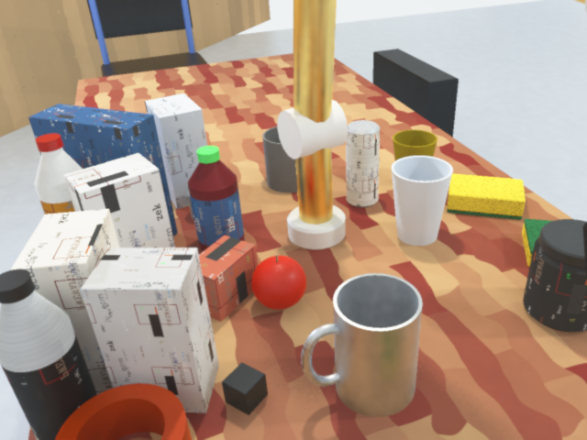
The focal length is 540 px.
depth of the can seen at column 362, row 163	84 centimetres
more distant of the bottle seen at column 38, row 354 / the spot at column 418, row 197	The spot at column 418, row 197
measured distance the spot at column 172, row 341 to the jar seen at column 560, row 280	41 centimetres
the cup seen at column 419, row 197 z distance from camera	73 centimetres
the spot at column 97, row 169 distance from viewpoint	68 centimetres
viewer distance to the jar seen at column 560, row 280	58 centimetres
the spot at column 97, row 169 ↔ the cup seen at column 419, row 197 distance	42 centimetres
nearest pick (the spot at column 336, row 178, the spot at column 424, row 345)	The spot at column 424, row 345
